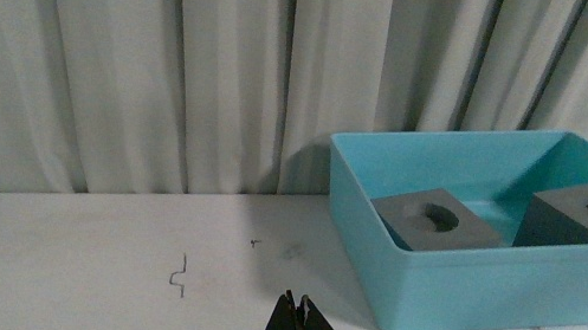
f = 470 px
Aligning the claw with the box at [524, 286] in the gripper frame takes 23.7 centimeters to the right and 20.0 centimeters down.
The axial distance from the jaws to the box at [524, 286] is 23.8 centimeters.
